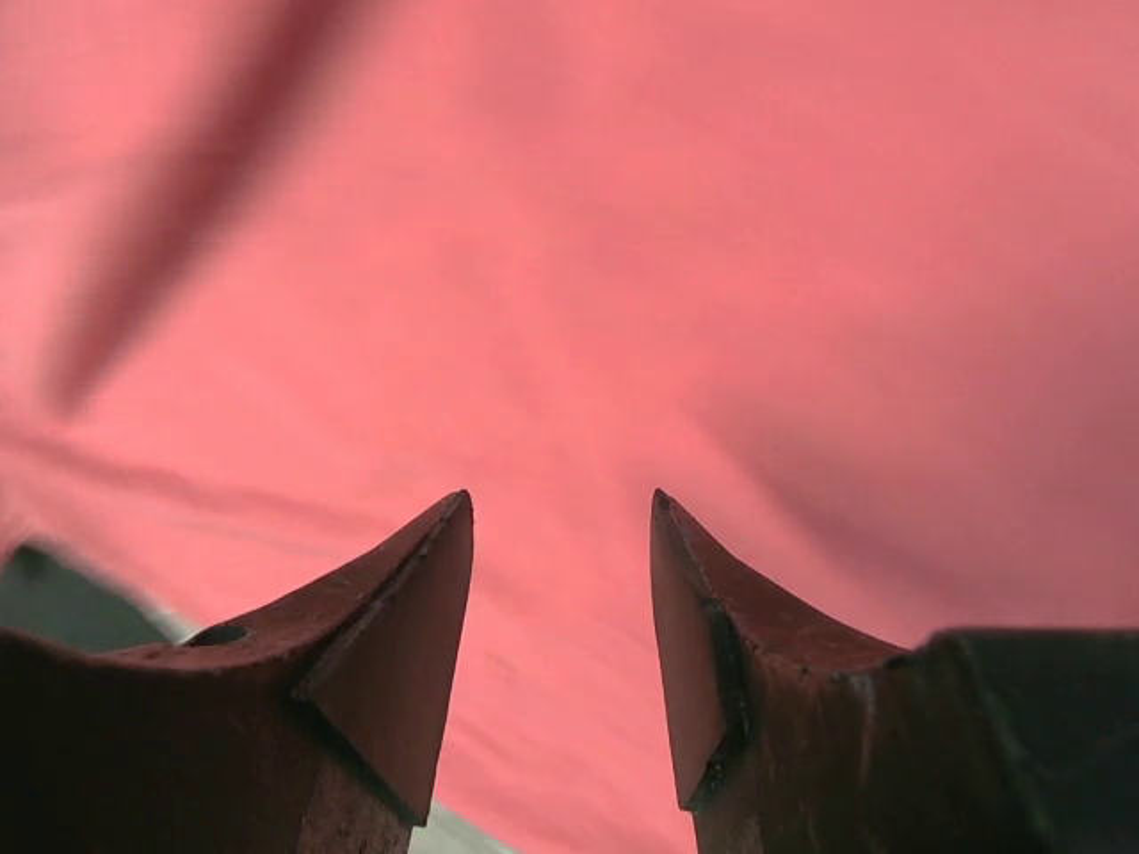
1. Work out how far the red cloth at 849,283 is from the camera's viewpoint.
17.9 cm
